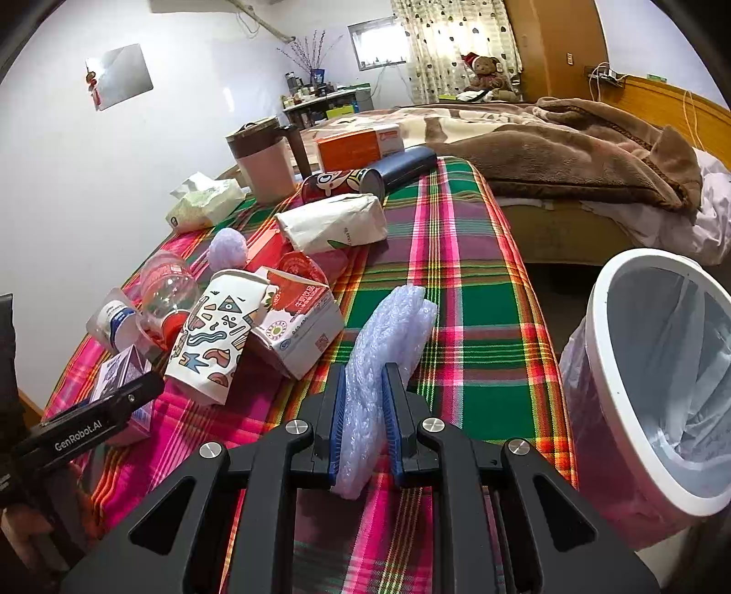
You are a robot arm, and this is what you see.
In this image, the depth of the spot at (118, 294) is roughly 218 mm.
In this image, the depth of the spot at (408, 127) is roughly 847 mm.
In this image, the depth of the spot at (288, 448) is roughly 69 mm.
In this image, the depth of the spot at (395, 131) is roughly 360 mm.
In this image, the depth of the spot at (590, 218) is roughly 438 mm.
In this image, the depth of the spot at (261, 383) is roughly 166 mm.
